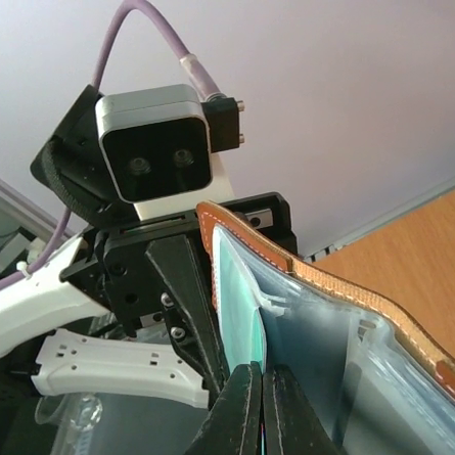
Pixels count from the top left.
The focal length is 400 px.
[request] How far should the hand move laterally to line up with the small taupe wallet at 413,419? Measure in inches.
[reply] Roughly 1.1 inches right for the small taupe wallet at 413,419.
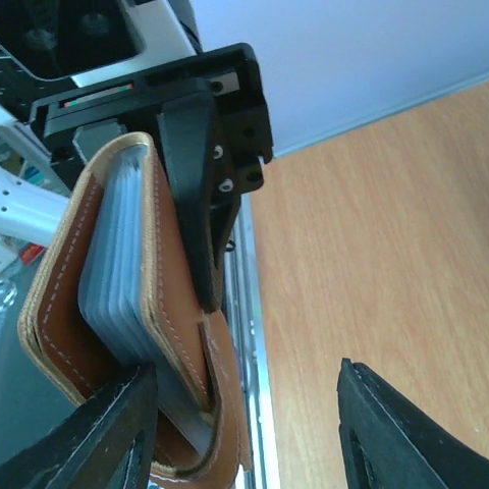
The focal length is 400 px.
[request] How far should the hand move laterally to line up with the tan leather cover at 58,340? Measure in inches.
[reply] Roughly 1.4 inches left for the tan leather cover at 58,340.
